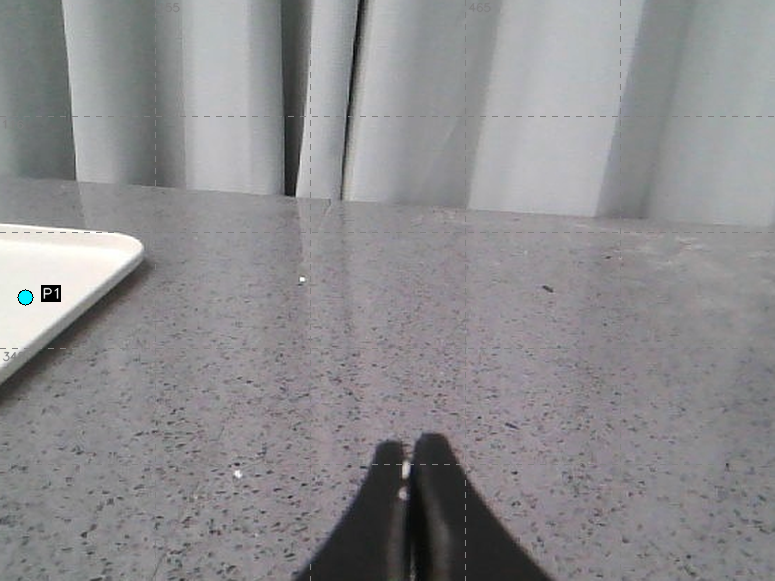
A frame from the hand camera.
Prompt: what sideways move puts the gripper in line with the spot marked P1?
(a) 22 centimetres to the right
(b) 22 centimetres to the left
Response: b

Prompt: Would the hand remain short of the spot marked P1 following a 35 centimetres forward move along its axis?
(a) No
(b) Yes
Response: a

